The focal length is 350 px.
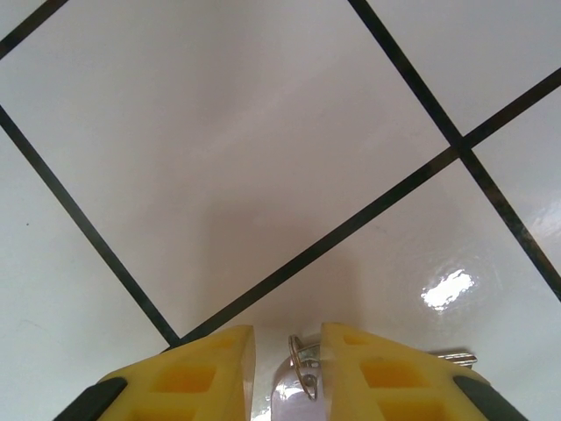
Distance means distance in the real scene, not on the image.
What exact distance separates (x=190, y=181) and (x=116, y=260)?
1.30 inches

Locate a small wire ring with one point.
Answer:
[297, 363]

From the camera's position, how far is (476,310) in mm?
98

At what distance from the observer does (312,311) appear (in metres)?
0.101

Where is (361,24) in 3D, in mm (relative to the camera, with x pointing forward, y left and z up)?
(93, -22, 51)

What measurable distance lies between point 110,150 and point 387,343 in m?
0.090

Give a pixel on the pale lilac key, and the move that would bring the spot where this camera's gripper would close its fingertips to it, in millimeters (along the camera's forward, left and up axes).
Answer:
[294,399], offset (10, -2, -21)

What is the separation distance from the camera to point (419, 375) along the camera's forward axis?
0.214 ft

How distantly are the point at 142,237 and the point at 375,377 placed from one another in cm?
7.3

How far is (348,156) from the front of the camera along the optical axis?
0.097 m

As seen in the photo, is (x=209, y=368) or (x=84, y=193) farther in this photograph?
(x=84, y=193)

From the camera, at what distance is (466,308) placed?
98 mm

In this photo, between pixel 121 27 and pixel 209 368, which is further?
pixel 121 27

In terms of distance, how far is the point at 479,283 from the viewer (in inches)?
3.84

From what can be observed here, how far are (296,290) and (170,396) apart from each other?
4.9 cm

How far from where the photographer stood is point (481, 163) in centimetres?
9.5

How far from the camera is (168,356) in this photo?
2.83 inches

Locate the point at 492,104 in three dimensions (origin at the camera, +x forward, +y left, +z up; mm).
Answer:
(93, -58, 30)

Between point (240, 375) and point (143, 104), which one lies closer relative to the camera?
point (240, 375)
